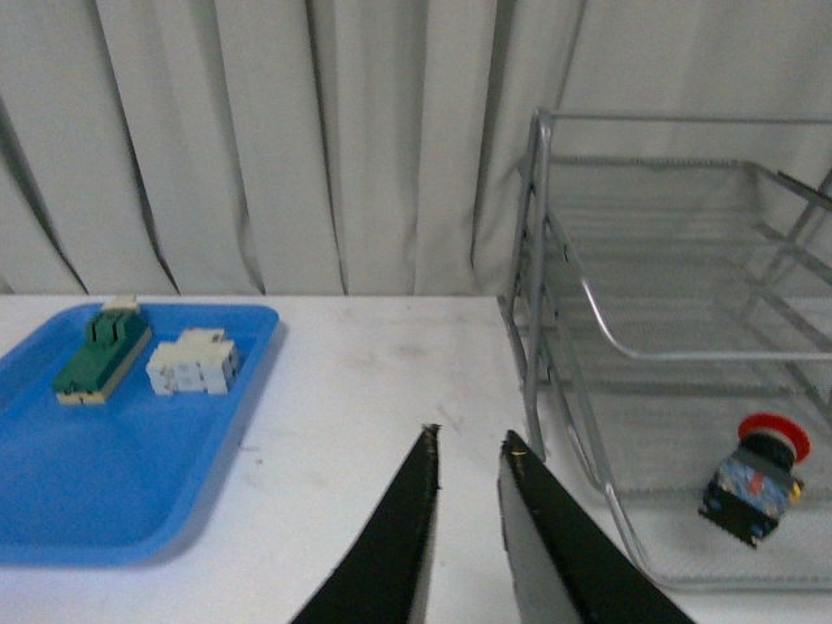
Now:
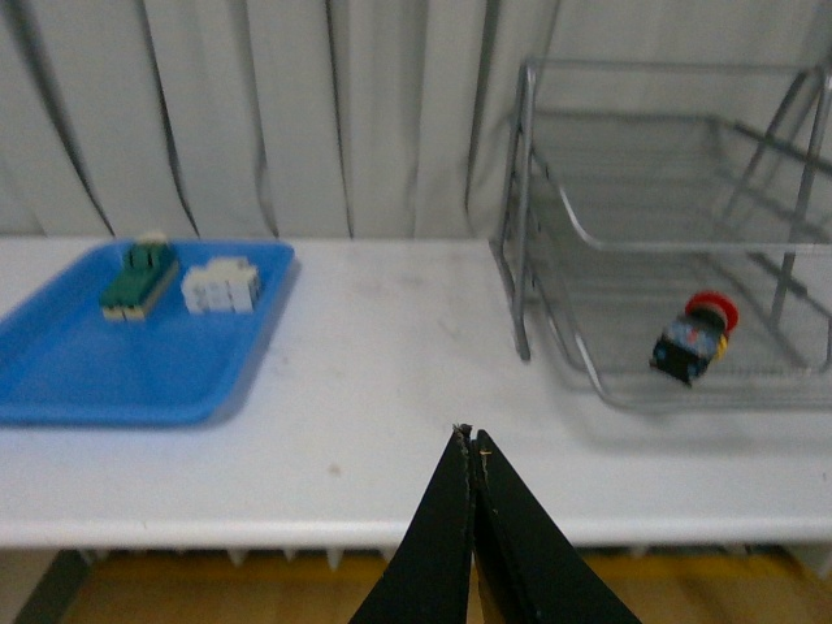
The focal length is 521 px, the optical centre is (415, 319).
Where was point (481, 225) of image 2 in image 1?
[489, 281]
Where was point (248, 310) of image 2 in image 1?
[223, 393]
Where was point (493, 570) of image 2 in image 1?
on the gripper
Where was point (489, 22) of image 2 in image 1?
[496, 63]
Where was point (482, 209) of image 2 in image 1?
[490, 266]
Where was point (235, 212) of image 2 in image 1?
[216, 269]
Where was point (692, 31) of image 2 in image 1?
[730, 71]
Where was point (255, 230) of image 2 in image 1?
[239, 287]
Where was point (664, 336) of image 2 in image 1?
[719, 482]
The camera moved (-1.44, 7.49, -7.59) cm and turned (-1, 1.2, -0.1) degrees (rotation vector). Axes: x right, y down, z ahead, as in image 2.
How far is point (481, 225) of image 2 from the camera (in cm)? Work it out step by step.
Same point in image 1: (489, 281)
Lens distortion: small
Without the rotation = (489, 281) rotated by (1, -1.2, 0.1) degrees = (478, 272)
Disparity in y = 272 - 225 = 47 px
Pixels from centre = 272 - 319 = -47 px
Depth = (focal length * move down - pixels from centre * move ahead) / disparity = (521 * 7.49 - (-47) * (-7.59)) / 47 = (3902.29 - 356.73) / 47 = 3545.56 / 47 = 75.4 cm
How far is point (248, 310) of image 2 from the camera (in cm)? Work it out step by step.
Same point in image 1: (223, 393)
Lens distortion: small
Without the rotation = (223, 393) rotated by (1, -1.2, 0.1) degrees = (211, 384)
Disparity in y = 384 - 310 = 74 px
Pixels from centre = 384 - 319 = 65 px
Depth = (focal length * move down - pixels from centre * move ahead) / disparity = (521 * 7.49 - 65 * (-7.59)) / 74 = (3902.29 - (-493.35)) / 74 = 4395.64 / 74 = 59.4 cm
